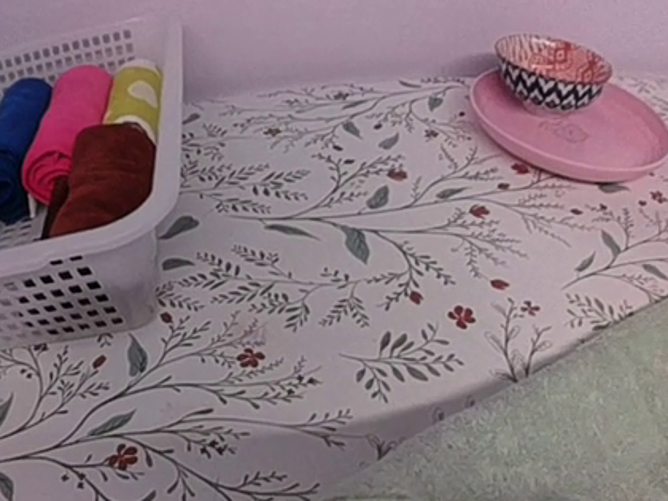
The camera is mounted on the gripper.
Pixel (261, 481) is at a depth of 245 millimetres.
The image puts pixel (621, 430) at a depth of 243 millimetres.
Seen from the camera, pixel (46, 8) lies at a depth of 455 millimetres.
From the viewpoint of this photo, pixel (290, 115) is 506 millimetres away.
Of pixel (83, 38) and pixel (449, 328), the one nearer the lens is pixel (449, 328).
The camera sees pixel (508, 261) at a depth of 355 millimetres.
